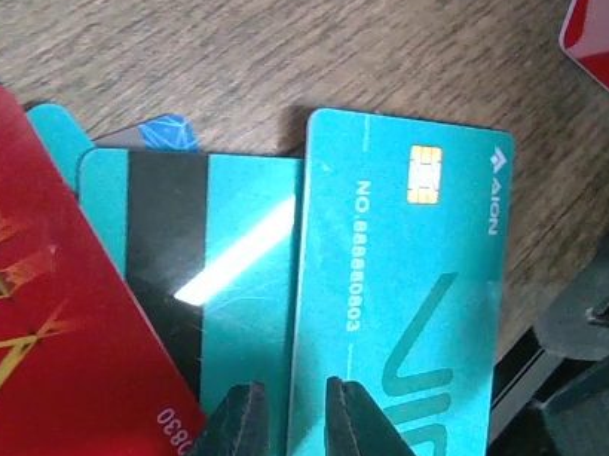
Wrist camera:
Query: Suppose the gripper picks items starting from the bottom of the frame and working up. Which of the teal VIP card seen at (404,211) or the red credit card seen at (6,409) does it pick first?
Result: the red credit card
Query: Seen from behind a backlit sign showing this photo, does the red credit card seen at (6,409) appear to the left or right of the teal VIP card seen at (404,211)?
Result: right
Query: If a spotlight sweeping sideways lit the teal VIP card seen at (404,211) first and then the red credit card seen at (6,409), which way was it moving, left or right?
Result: left
